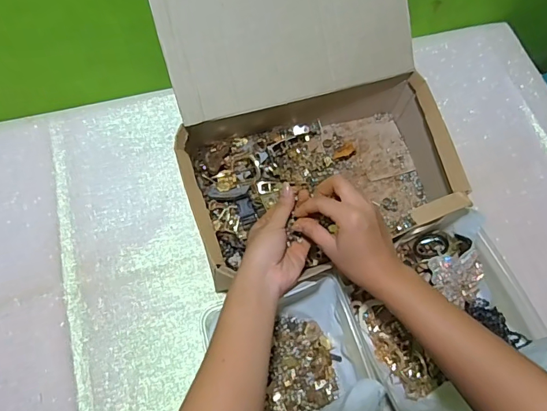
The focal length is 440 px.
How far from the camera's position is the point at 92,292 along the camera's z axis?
57.0cm

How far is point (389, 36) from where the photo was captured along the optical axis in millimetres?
556

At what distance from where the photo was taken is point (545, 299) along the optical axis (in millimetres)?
584

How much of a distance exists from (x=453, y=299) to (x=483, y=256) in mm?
84

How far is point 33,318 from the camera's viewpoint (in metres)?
0.56

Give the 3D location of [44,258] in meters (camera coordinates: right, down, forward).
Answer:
(-0.296, 0.067, 0.588)

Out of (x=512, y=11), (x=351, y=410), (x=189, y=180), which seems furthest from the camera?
(x=512, y=11)

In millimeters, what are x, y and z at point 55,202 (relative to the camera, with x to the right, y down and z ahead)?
(-299, -5, 619)

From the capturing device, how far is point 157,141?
0.65 m

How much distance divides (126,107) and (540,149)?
63.6 cm

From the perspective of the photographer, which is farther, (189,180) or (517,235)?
(517,235)

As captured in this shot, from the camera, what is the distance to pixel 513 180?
638 millimetres

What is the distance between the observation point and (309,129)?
65.2 cm

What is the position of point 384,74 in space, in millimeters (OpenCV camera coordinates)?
(147, -174, 569)

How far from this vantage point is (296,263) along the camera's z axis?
0.47 metres

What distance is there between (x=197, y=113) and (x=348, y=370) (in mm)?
351

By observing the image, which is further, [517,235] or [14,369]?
[517,235]

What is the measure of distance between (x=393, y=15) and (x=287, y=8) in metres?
0.14

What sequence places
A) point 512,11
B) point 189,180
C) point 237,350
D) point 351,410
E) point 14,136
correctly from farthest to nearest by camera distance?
point 512,11 > point 14,136 > point 189,180 > point 351,410 > point 237,350

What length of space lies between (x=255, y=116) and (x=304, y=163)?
3.69 inches

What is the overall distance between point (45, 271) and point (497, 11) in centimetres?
82.2

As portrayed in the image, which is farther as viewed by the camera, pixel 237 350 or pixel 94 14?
pixel 94 14

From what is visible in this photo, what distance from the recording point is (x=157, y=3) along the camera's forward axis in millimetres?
500
